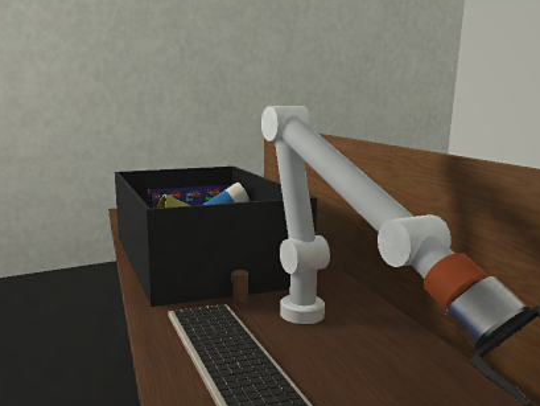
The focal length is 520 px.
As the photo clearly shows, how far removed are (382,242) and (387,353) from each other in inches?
10.20

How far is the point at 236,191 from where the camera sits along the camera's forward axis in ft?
4.499

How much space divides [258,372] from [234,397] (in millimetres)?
83

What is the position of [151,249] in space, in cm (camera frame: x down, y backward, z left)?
(9.9, -109.8, 25.6)

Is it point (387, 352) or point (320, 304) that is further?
point (320, 304)

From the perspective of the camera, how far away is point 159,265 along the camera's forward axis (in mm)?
1111

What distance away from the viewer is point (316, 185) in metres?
1.791

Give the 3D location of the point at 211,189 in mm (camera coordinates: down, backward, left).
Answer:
(-39, -1538, 173)

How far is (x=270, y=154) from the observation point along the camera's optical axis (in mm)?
2227

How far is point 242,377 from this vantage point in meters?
0.813

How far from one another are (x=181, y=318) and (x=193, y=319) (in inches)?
0.99

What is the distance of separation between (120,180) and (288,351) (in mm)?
782

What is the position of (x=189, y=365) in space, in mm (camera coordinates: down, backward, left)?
(281, -876, 139)

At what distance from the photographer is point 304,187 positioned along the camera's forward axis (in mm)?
1063

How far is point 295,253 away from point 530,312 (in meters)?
0.455

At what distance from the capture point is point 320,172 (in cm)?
95.6

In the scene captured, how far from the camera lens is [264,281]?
1220 mm

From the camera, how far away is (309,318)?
105.1 cm

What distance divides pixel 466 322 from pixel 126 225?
1.010m
